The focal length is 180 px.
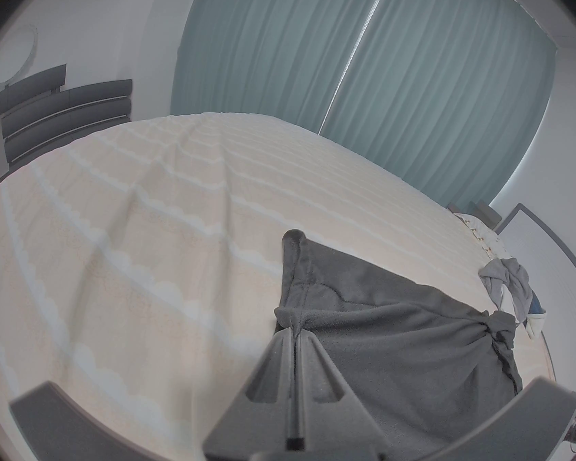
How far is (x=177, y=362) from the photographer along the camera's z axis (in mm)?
84

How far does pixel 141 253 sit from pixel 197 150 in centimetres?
26.4

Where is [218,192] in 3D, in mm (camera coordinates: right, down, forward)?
(-92, -51, 226)

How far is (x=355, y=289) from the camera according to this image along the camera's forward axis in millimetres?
165

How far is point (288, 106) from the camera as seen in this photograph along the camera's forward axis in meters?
1.34

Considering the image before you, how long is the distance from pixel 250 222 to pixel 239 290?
0.295 feet

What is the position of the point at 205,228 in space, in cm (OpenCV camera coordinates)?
(-8.5, -0.3, 17.3)

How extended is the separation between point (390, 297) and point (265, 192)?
0.734ft

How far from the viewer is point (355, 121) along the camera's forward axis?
1231 mm

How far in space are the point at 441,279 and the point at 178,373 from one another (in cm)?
41.0

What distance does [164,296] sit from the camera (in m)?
0.11

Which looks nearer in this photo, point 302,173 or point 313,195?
point 313,195

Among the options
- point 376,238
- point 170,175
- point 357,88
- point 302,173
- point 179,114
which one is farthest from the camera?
point 179,114

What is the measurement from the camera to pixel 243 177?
283 mm

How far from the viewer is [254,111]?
4.718ft

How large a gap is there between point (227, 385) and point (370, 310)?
13.3 cm

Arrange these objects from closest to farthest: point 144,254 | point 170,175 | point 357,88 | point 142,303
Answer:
point 142,303 → point 144,254 → point 170,175 → point 357,88

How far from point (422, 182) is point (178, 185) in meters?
1.73

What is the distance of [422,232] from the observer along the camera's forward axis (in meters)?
0.40

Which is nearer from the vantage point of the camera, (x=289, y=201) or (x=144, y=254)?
(x=144, y=254)

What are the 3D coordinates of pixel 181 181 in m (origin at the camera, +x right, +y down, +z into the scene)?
(-0.149, -0.070, 0.223)

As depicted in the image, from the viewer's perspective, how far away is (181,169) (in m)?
0.25

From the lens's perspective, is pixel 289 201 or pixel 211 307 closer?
pixel 211 307
